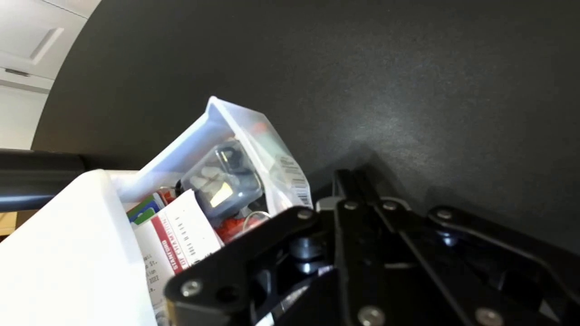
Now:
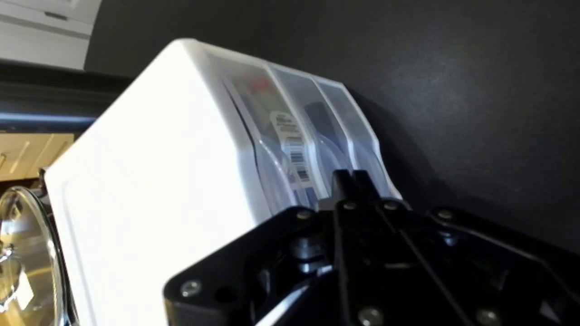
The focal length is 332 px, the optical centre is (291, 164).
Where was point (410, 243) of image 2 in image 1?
on the gripper
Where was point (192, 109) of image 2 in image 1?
[100, 230]
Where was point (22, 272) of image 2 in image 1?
out of view
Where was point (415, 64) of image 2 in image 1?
[317, 163]
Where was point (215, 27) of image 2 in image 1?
[156, 116]
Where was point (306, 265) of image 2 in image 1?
moved
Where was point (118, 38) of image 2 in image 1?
[69, 116]
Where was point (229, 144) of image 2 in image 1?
[127, 262]
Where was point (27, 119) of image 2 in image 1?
out of view
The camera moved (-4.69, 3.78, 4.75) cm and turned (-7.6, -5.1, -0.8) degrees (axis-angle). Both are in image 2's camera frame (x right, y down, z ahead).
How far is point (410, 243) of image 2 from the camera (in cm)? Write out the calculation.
In image 1: it moves with the camera, so can't triangulate
Estimated depth: about 9.9 cm
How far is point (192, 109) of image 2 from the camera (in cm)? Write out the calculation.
In image 1: (100, 230)
Lens distortion: small
Without the rotation = (100, 230) rotated by (7.6, 5.1, 0.8) degrees = (140, 181)
Shift in y = 181 - 109 = 72 px
Pixels from centre = 181 - 164 = 17 px
Depth = (focal length * move down - pixels from centre * move ahead) / shift = (332 * 3.78 - 17 * 4.75) / 72 = (1254.96 - 80.75) / 72 = 1174.21 / 72 = 16.3 cm
